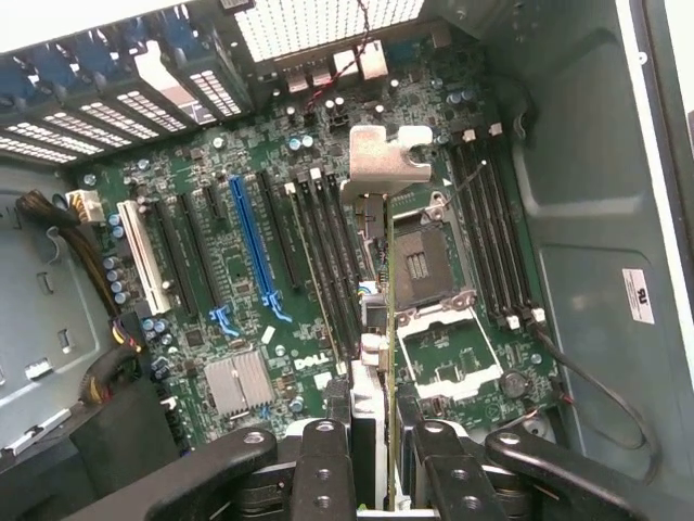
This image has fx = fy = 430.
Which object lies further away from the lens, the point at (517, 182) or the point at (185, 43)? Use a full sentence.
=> Between the point at (517, 182) and the point at (185, 43), the greater distance from the camera belongs to the point at (517, 182).
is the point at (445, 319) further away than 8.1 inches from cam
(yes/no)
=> yes
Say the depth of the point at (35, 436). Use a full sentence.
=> The point at (35, 436) has a depth from the camera of 8.7 inches.
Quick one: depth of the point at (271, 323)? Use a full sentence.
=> As far as I can tell, the point at (271, 323) is 13.0 inches from the camera.
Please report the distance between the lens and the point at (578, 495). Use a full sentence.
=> From the lens, the point at (578, 495) is about 3.4 inches away.
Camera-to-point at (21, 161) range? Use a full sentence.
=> The picture puts the point at (21, 161) at a depth of 10.7 inches.
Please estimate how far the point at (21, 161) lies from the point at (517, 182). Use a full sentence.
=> The direct distance between the point at (21, 161) and the point at (517, 182) works out to 13.7 inches.
